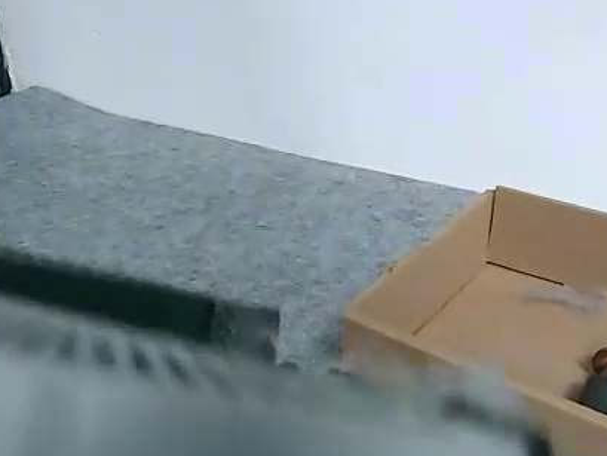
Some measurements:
Need depth of the spot at (150, 165) from the camera.
roughly 53.4 cm
For this photo, is the spot at (226, 100) or the spot at (134, 311) closer to the camera?
the spot at (134, 311)
Work out which of the spot at (112, 98) and the spot at (560, 189) is closer to the camera.
the spot at (560, 189)
How far does the spot at (471, 165) sit from the spot at (134, 311)?
roughly 38.2 cm
Give me the depth of the spot at (11, 8).
roughly 65.5 cm
depth from camera for the spot at (471, 165)
roughly 47.2 cm
Give me the direct distance from the spot at (226, 100) to the spot at (150, 165).
roughly 8.3 cm
